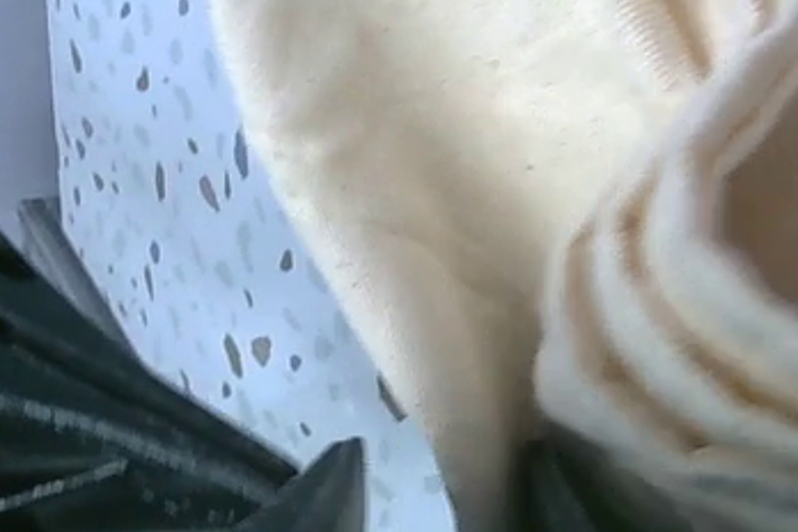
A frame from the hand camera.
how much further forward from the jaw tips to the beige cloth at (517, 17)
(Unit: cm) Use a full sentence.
In the pointing direction, the distance still to close between the jaws and the beige cloth at (517, 17) is 3.1 cm.

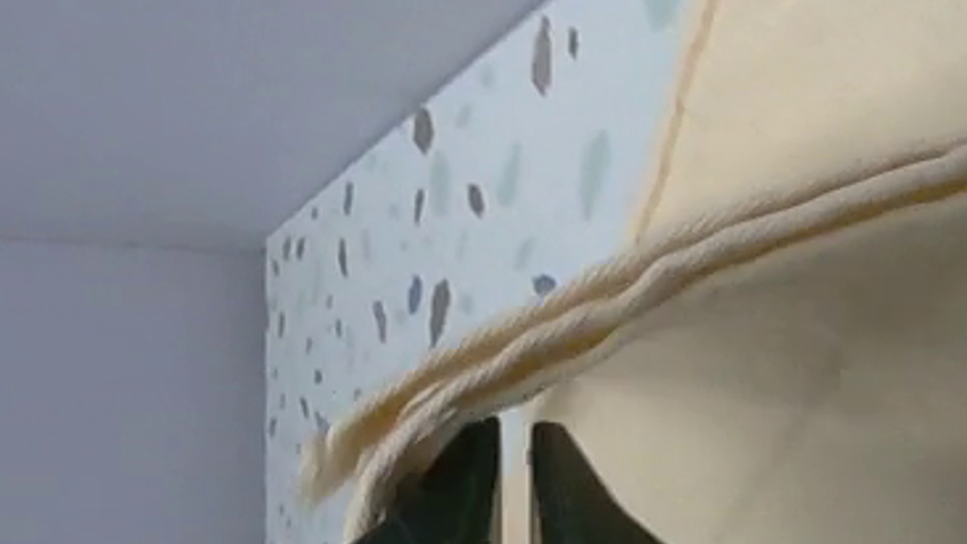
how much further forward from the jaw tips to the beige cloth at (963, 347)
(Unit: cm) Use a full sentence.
In the pointing direction, the distance still to close between the jaws and the beige cloth at (963, 347) is 0.8 cm.

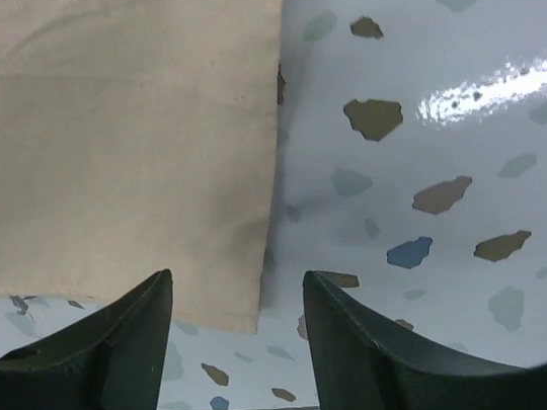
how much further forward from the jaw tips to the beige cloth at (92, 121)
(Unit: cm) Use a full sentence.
In the pointing direction, the distance still to close between the jaws and the beige cloth at (92, 121) is 6.0 cm.

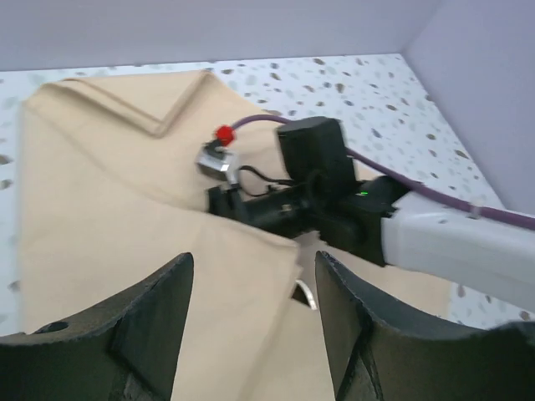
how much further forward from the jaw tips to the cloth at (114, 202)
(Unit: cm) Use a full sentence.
In the pointing direction, the distance still to close between the jaws and the cloth at (114, 202) is 17.3 cm.

